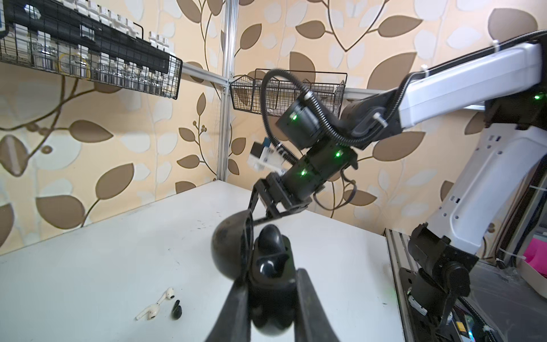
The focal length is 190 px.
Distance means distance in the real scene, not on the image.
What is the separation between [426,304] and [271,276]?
1.397 feet

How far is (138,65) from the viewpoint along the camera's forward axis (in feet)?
1.265

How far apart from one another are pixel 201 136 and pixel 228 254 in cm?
77.8

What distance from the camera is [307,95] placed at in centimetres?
27.5

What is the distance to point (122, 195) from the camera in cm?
56.5

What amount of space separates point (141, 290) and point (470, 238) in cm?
55.5

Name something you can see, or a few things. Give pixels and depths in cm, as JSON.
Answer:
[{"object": "black charging case", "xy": [257, 266], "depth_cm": 8.1}]

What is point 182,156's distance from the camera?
72.8cm

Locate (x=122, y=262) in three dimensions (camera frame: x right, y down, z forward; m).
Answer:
(-0.306, 0.174, 0.386)

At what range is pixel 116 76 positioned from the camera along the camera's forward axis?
36.2 centimetres

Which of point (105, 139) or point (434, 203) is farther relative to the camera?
point (434, 203)

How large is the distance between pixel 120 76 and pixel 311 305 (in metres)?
0.479

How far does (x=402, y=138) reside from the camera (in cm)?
61.5

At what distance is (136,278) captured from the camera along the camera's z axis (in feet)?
1.165

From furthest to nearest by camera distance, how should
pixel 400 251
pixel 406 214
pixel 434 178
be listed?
pixel 406 214 → pixel 434 178 → pixel 400 251

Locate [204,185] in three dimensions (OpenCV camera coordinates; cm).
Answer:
(-29.2, 5.7, 81.2)

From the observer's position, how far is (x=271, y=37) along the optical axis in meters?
0.741

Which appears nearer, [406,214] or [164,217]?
[164,217]
